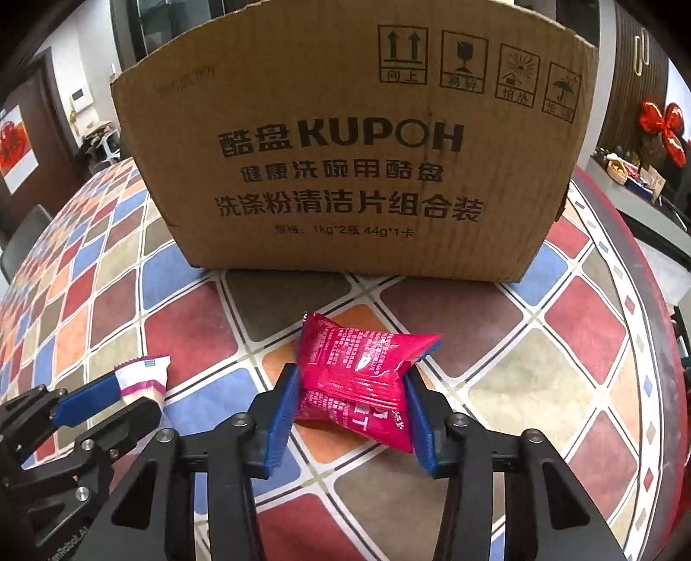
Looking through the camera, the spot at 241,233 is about 0.137 metres away.
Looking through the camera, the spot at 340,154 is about 0.095 metres away.
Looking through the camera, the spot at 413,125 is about 0.081 metres away.
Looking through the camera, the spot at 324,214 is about 0.122 metres away.
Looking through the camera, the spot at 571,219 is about 0.192 metres away.
